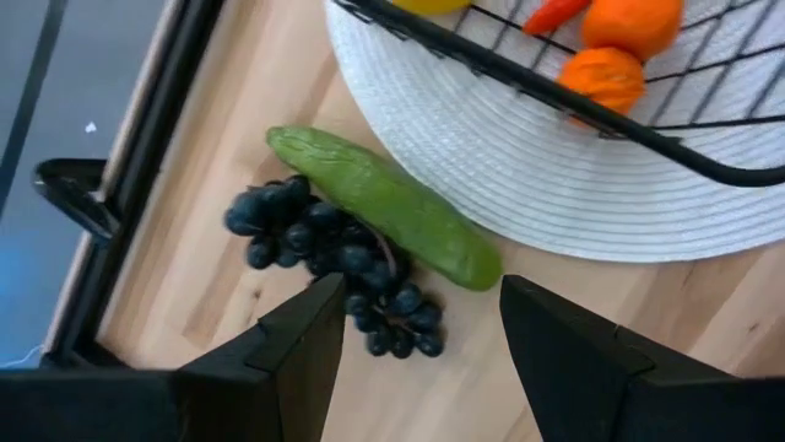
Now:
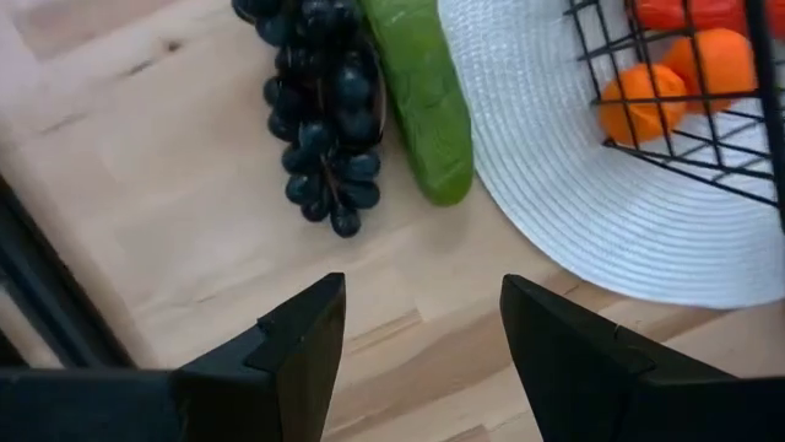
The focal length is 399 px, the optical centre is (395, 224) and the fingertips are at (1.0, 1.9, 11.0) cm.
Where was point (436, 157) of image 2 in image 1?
[450, 258]
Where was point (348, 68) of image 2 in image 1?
[346, 246]
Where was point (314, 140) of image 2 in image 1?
[361, 305]
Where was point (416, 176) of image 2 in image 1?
[450, 279]
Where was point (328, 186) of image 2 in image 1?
[396, 326]
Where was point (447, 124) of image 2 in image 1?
[440, 230]
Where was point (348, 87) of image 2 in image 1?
[354, 258]
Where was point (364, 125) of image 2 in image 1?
[384, 274]
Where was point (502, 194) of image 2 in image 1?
[541, 239]
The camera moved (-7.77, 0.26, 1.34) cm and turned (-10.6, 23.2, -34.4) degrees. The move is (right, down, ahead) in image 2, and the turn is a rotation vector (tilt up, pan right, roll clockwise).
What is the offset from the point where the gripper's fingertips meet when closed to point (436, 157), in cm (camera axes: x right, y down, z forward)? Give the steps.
Match in image 1: (450, 258)
Lens distortion: small
With the camera's turn undone = (450, 258) rotated by (10.6, -23.2, 34.4) degrees = (287, 164)
Shift in x = 287 - 436 = -149 px
Pixels from centre = 287 - 395 = -108 px
Depth = (focal length × move right - pixels from centre × move ahead) / shift = (399 × (-7.77) - (-108) × 1.34) / (-149) = (-3100.23 - (-144.72)) / (-149) = -2955.51 / (-149) = 19.8 cm
Right of the camera = (x - centre x) × depth / focal length = (436 - 395) × 19.8 / 399 = 2.0 cm
Down from the camera = (y - centre y) × depth / focal length = (157 - 224) × 19.8 / 399 = -3.3 cm
From the fingertips = (right, down, depth) - fingertips = (2.0, -3.3, 19.8) - (1.0, 1.9, 11.0) = (1.0, -5.2, 8.8) cm
Between the fingers? no
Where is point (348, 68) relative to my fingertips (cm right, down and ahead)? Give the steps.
Match in image 1: (346, 246)
Lens distortion: small
With the camera's turn undone = (346, 246) rotated by (10.6, -23.2, 34.4) degrees = (190, 83)
Shift in x = 190 - 348 = -158 px
Pixels from centre = 190 - 395 = -205 px
Depth = (focal length × move right - pixels from centre × move ahead) / shift = (399 × (-7.77) - (-205) × 1.34) / (-158) = (-3100.23 - (-274.7)) / (-158) = -2825.53 / (-158) = 17.9 cm
Right of the camera = (x - centre x) × depth / focal length = (348 - 395) × 17.9 / 399 = -2.1 cm
Down from the camera = (y - centre y) × depth / focal length = (68 - 224) × 17.9 / 399 = -7.0 cm
From the fingertips = (right, down, depth) - fingertips = (-2.1, -7.0, 17.9) - (1.0, 1.9, 11.0) = (-3.1, -8.9, 6.9) cm
Between the fingers? no
